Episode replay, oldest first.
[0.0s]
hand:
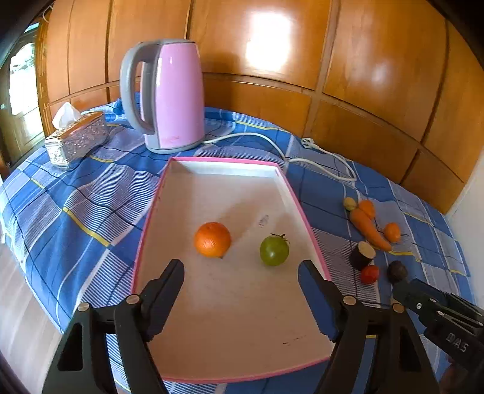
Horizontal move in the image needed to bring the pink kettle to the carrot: right.
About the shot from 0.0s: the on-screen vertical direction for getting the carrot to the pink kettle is up
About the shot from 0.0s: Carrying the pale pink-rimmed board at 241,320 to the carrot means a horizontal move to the right in the frame.
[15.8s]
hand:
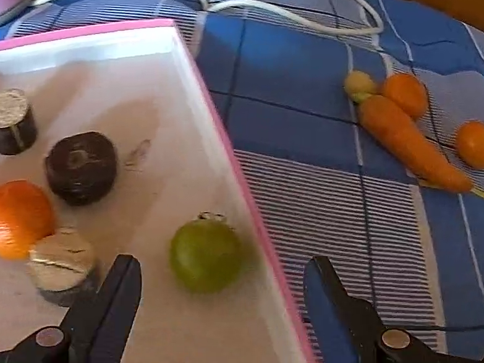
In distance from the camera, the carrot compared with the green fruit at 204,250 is farther.
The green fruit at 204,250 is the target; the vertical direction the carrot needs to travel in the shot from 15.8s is down.
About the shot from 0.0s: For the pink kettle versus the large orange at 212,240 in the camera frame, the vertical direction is up.
